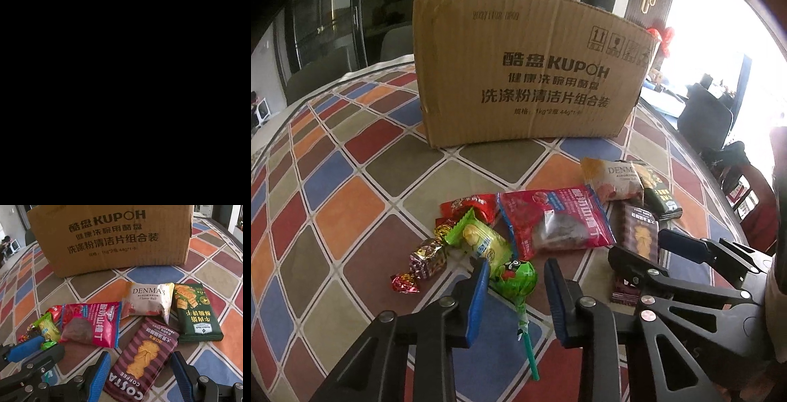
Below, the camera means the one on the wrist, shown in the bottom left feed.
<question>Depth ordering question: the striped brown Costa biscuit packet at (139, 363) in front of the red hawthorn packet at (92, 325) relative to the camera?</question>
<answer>Yes</answer>
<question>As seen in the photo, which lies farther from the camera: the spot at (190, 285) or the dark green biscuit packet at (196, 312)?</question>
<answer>The spot at (190, 285)</answer>
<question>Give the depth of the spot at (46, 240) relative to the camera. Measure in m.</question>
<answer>Approximately 0.162 meters</answer>
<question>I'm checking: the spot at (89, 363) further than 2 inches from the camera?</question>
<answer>Yes</answer>
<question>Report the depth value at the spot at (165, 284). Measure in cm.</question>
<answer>Approximately 14.0 centimeters</answer>
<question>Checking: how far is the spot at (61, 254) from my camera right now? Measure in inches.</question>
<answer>Approximately 7.3 inches</answer>
